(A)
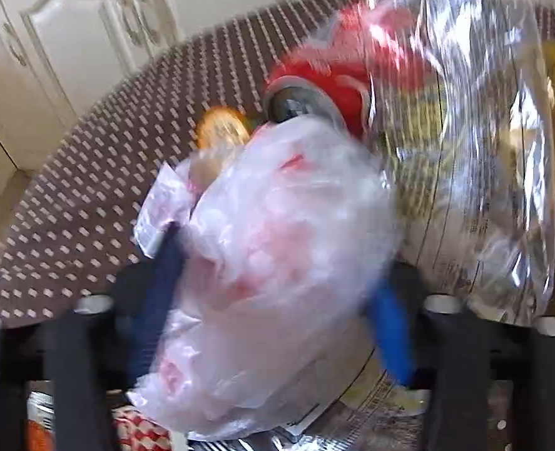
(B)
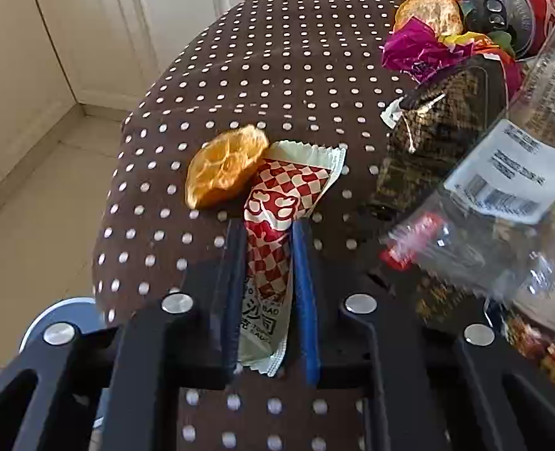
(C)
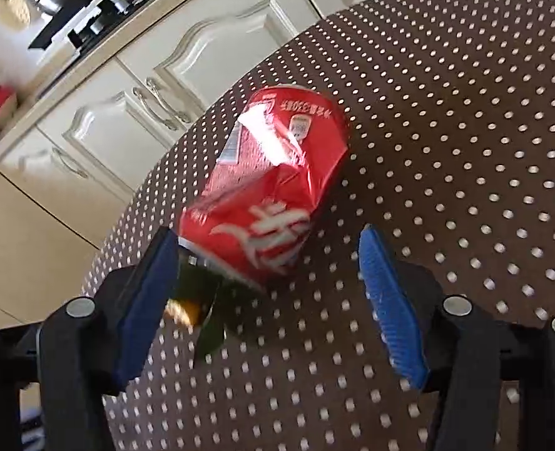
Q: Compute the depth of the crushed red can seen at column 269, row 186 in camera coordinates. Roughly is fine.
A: 7 in
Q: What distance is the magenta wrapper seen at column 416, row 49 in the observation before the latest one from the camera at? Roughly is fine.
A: 6 in
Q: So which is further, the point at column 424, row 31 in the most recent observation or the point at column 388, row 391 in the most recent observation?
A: the point at column 424, row 31 in the most recent observation
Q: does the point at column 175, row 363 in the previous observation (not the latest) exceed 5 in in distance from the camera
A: no
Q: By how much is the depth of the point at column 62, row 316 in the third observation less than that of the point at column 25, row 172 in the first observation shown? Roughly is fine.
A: 49 in
